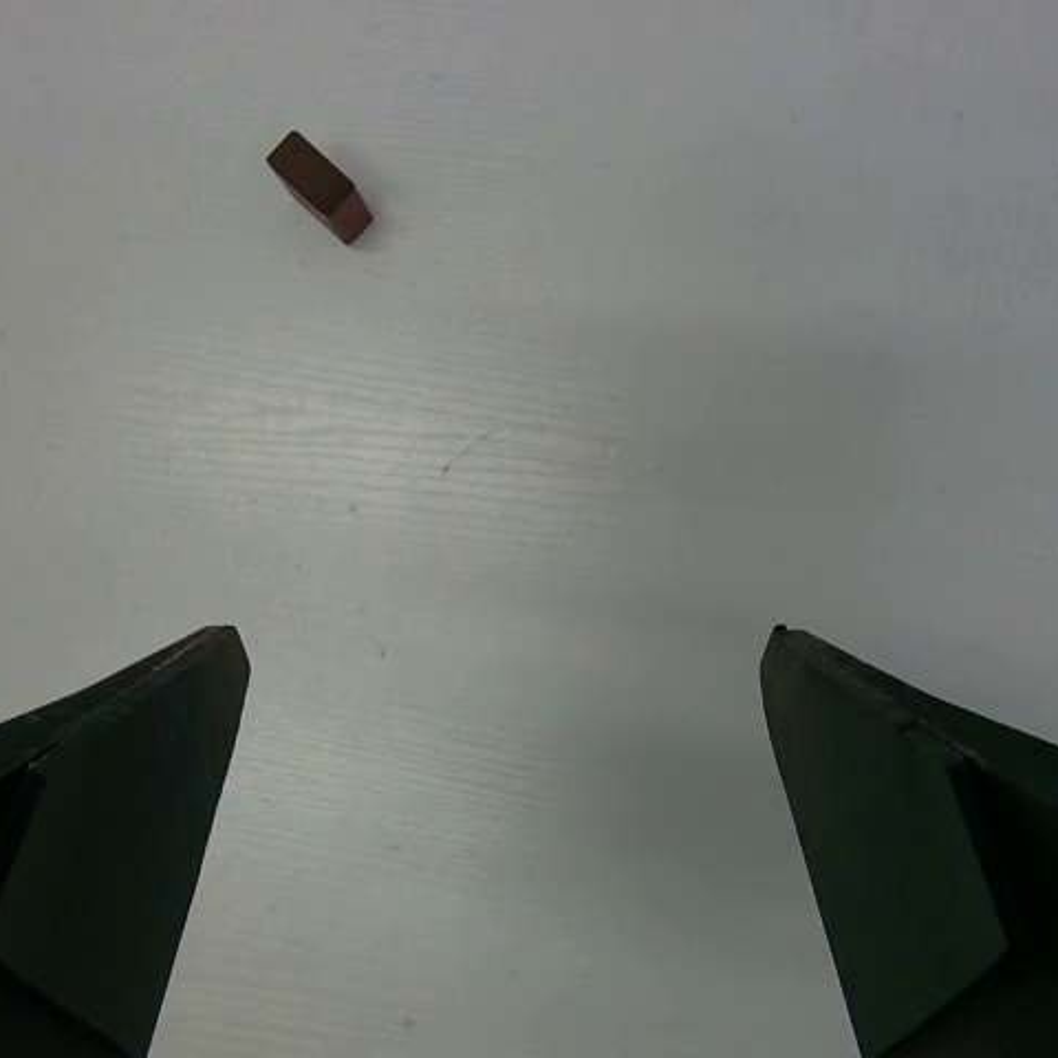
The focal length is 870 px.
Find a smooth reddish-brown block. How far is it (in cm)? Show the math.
Position in the image: (316, 181)
Edges: (276, 146), (365, 228)
Size in the image = sqrt((365 - 276)**2 + (228 - 146)**2) = 121 px
Physical size ~ 3.9 cm
Depth = focal length * physical size / size in the image = 870 * 3.9 / 121 = 28.0 cm
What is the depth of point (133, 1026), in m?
0.107
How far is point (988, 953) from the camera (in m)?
0.078
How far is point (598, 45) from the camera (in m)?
0.306
